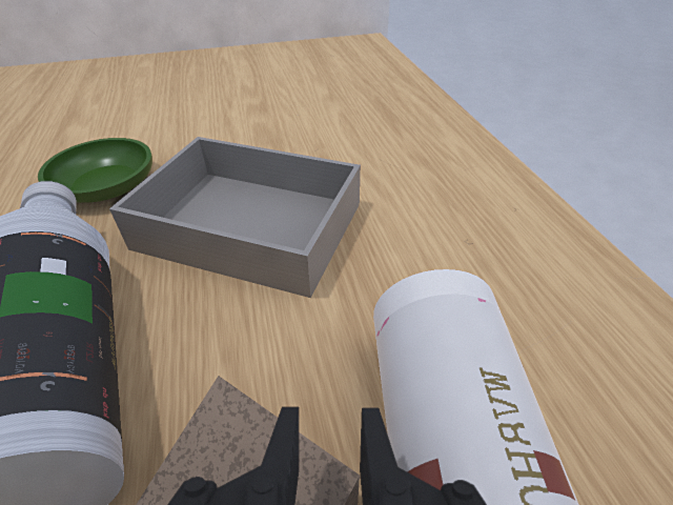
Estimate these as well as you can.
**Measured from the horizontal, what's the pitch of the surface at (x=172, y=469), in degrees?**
~26 deg

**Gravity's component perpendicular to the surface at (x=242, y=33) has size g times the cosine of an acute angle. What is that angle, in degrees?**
~90 deg

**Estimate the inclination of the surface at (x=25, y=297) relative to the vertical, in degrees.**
~73 deg

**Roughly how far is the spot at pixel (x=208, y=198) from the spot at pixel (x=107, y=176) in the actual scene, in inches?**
~3.8 inches

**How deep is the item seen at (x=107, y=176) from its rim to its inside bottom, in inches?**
~0.7 inches

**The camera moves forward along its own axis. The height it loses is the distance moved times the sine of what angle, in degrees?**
~43 deg

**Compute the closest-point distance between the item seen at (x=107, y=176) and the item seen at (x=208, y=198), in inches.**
~1.2 inches

